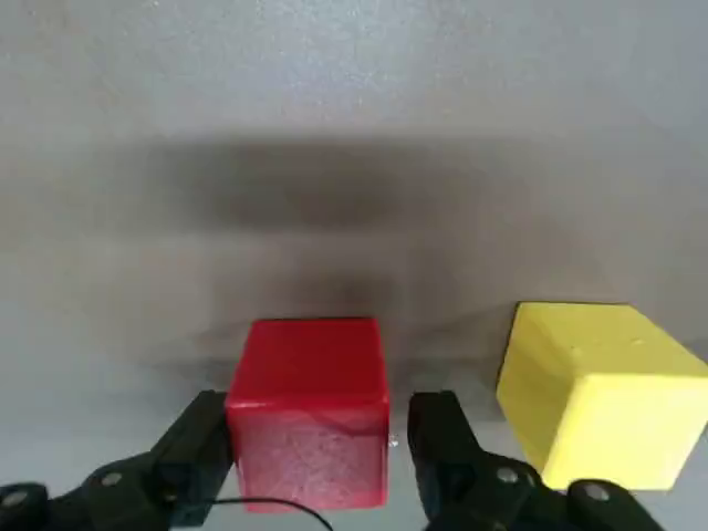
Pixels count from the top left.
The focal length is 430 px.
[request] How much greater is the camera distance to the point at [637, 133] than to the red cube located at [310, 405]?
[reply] 25 mm.
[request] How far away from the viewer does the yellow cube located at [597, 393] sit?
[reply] 130 mm.
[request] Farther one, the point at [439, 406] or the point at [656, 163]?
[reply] The point at [656, 163].
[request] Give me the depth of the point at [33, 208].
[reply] 145 mm.
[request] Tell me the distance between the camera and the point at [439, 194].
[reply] 151 mm.
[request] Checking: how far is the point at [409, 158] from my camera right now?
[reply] 146 mm.
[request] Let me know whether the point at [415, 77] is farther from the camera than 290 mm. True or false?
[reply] False.
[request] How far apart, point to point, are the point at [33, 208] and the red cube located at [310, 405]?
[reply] 116 mm.
